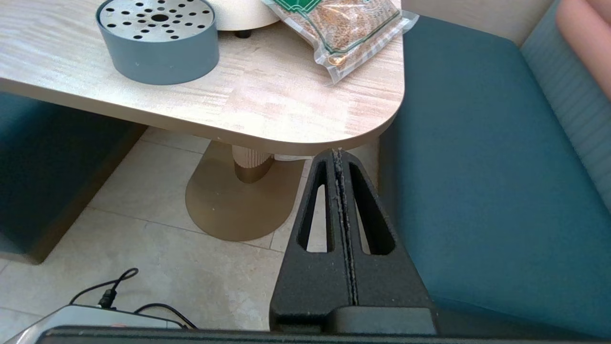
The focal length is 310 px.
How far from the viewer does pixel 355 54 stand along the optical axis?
0.375 metres

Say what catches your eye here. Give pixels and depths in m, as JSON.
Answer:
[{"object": "tiled floor", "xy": [157, 239], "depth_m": 0.937}]

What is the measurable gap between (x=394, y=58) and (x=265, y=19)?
185mm

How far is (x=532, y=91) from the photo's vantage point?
99.1 cm

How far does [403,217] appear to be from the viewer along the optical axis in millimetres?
671

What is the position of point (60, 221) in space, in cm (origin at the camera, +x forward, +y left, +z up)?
(86.0, 70.2, -13.1)

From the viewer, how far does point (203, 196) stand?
104.3cm

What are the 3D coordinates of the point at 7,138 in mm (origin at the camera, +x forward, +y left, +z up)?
(642, 638, 78)

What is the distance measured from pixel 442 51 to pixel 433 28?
161 mm

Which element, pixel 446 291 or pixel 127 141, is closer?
pixel 446 291

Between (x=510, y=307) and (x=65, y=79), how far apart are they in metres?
0.757

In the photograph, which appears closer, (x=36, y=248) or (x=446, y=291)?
(x=446, y=291)

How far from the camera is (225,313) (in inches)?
32.97

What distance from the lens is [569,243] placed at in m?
0.653

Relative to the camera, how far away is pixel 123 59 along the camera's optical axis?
315 millimetres

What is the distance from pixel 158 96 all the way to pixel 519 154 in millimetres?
860

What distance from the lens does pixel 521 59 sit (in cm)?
110.5
